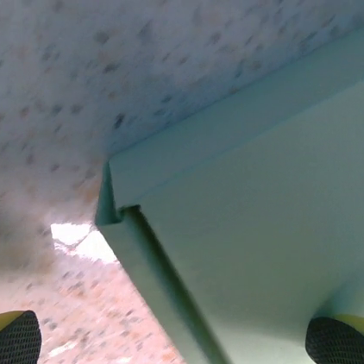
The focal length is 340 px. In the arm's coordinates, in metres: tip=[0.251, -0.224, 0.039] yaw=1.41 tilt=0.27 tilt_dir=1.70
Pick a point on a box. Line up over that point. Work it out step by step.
Box: at (287, 215)
Going straight down, the gripper lands at: (159, 273)
Offset right in the picture ≈ 0.026 m
Offset up in the picture ≈ 0.034 m
Picture right, in the arm's axes = (cos(yaw), sin(yaw)) = (cos(1.41), sin(1.41)) = (0.160, 0.987)
Picture up, in the arm's axes = (-sin(yaw), cos(yaw)) = (-0.987, 0.160)
Move = offset right · picture right + offset up · picture up = 0.026 · (0.160, 0.987) + 0.034 · (-0.987, 0.160) = (-0.029, 0.031) m
Goal = tip + move = (0.251, -0.224) + (-0.029, 0.031) = (0.222, -0.193) m
Length of the move = √((-0.029)² + 0.031²) = 0.042 m
Lined up already (within 0.02 m)? 0.042 ≥ 0.02, so no
